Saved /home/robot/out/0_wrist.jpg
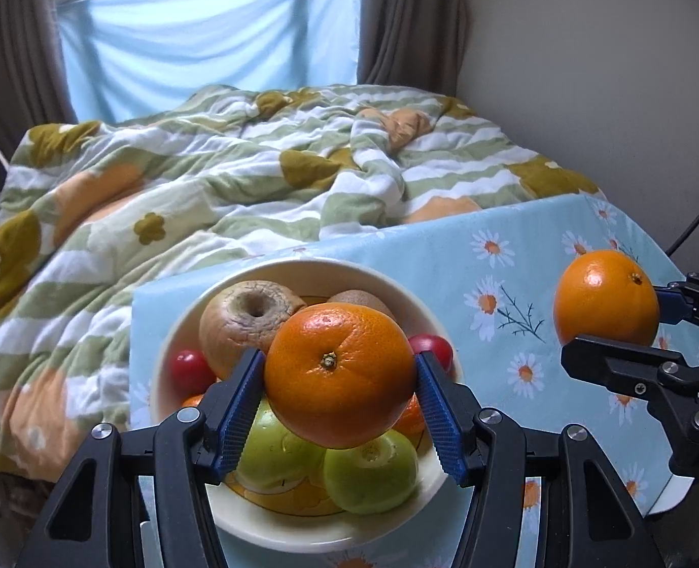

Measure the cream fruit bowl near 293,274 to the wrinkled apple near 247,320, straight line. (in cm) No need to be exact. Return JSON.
{"estimate_cm": 8}
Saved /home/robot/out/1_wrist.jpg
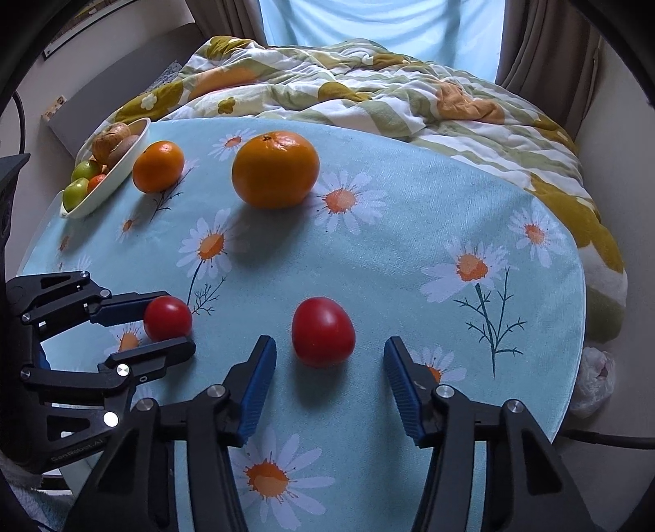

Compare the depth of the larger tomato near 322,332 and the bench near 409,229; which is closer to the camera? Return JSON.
{"estimate": "larger tomato"}
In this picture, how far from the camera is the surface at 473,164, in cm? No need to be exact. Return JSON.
{"estimate_cm": 38}
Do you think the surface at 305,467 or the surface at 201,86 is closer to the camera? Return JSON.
{"estimate": "surface at 305,467"}
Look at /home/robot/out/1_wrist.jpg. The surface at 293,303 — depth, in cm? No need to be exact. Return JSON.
{"estimate_cm": 14}
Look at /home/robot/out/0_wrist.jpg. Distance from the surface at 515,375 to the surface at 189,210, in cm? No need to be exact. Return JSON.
{"estimate_cm": 59}
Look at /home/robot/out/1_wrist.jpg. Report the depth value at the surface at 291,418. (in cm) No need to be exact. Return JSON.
{"estimate_cm": 11}
